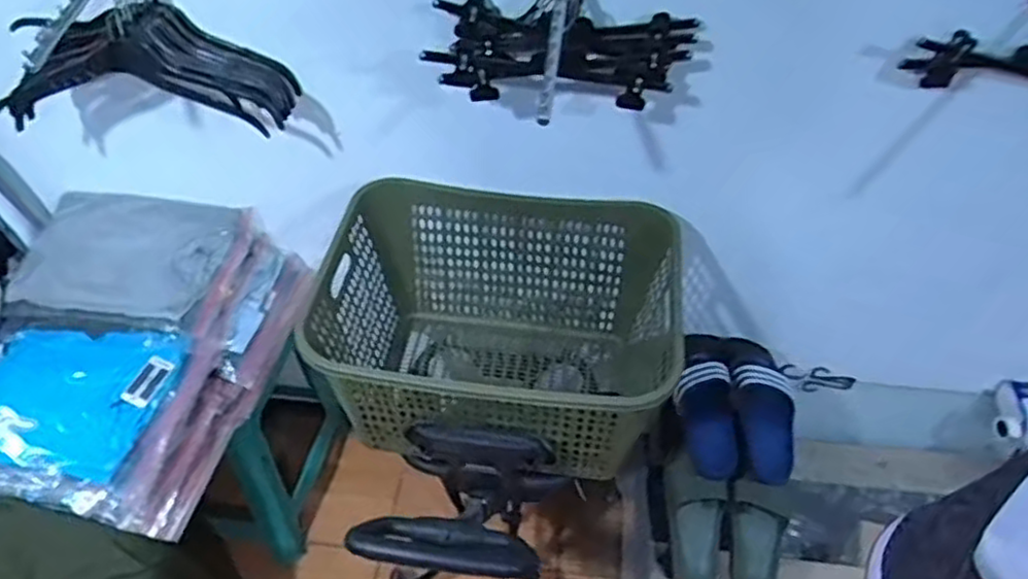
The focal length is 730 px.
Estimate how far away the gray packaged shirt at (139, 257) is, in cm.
129.6
